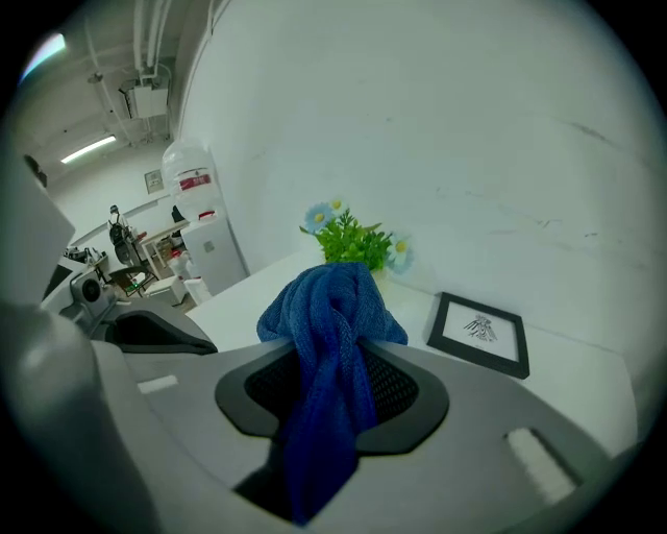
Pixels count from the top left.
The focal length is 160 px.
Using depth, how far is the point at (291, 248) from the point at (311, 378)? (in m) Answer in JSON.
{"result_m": 0.429}
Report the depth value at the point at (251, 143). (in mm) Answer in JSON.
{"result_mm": 395}
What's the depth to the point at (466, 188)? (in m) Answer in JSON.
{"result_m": 0.158}
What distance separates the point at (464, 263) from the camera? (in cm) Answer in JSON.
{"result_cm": 19.6}
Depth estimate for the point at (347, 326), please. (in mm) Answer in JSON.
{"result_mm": 86}
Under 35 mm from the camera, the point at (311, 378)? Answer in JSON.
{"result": false}
